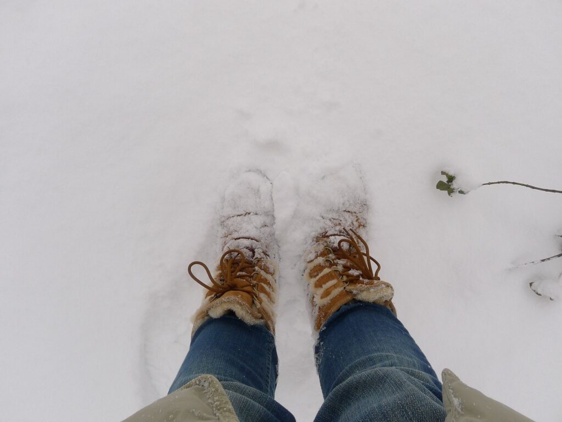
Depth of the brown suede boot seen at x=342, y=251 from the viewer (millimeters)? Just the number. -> 678
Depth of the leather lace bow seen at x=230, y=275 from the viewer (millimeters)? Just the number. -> 648
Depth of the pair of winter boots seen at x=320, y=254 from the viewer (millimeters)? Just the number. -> 693
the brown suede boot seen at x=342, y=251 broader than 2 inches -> Yes.
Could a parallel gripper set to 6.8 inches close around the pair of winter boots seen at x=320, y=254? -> No.
